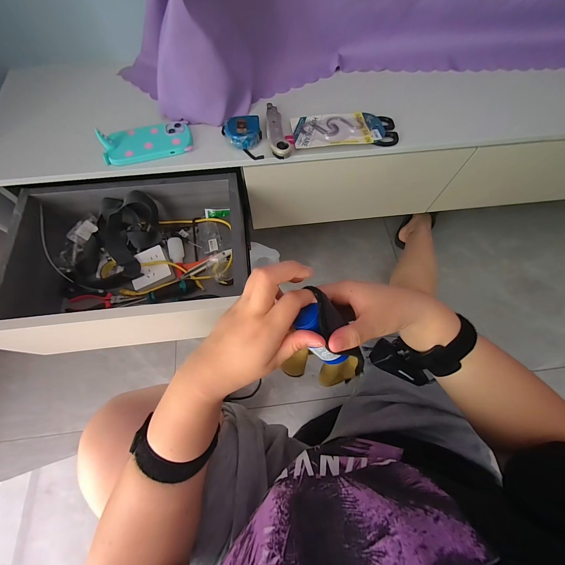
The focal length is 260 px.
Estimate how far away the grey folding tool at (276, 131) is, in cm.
50.8
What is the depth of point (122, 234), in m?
0.518
